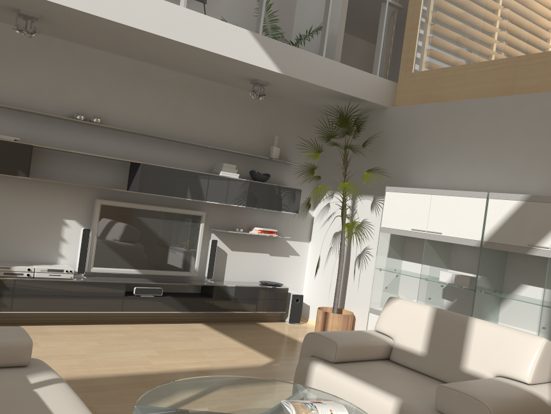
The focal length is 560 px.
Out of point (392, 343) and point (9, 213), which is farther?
point (9, 213)

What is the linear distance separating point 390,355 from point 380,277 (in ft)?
6.34

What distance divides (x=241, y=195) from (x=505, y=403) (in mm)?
4012

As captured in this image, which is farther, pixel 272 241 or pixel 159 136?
pixel 272 241

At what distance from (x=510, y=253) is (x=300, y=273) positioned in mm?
2935

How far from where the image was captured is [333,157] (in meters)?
7.11

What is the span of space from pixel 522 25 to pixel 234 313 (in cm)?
436

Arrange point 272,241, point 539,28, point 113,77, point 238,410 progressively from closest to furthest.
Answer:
point 238,410
point 539,28
point 113,77
point 272,241

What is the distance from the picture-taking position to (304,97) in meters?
6.53

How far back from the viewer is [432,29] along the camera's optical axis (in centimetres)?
615

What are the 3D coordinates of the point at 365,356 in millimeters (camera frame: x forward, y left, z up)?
(3775, -609, -1011)

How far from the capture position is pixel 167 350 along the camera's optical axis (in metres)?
5.03

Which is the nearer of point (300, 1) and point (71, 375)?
point (71, 375)

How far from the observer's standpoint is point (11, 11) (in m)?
4.72

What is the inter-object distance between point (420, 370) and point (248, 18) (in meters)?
5.72

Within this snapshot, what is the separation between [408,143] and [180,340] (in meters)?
3.15

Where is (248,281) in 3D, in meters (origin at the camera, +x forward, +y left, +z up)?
(6.81, 0.33, -0.90)

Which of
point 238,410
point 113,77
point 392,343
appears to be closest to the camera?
point 238,410

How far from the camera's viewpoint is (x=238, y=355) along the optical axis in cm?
516

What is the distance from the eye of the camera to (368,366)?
3671 mm

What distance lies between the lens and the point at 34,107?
5.33 meters

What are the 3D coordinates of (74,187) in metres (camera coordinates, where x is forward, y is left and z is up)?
(5.58, 1.97, 0.19)

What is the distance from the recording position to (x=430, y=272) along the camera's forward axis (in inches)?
210
